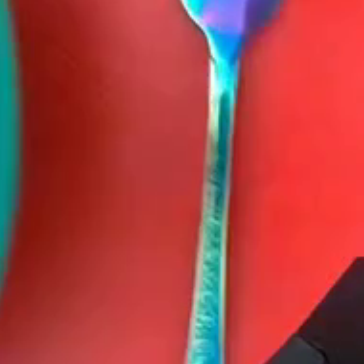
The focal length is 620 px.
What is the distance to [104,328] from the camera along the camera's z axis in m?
0.160

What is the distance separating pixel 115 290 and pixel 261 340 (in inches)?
1.49

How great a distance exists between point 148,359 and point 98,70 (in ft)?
0.234

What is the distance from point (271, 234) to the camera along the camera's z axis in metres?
0.151

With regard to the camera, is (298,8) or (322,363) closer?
(322,363)

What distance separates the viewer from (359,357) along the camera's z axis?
65 millimetres

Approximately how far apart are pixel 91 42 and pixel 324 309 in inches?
3.73

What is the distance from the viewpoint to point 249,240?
15.2 cm

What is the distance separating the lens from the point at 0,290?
16.2 centimetres

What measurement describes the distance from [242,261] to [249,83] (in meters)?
0.044

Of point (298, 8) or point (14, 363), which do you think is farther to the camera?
point (14, 363)

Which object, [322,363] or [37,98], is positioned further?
[37,98]

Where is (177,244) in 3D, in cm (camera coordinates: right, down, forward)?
(0.0, 1.5, 15.5)

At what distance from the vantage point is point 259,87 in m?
0.147

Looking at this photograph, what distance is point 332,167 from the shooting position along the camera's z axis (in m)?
0.147

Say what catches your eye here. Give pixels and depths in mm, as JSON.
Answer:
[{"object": "fork", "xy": [223, 0], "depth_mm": 144}]

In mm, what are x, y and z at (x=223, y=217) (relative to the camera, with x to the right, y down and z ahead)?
(10, 9, 151)

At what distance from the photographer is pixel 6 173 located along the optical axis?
0.158 m
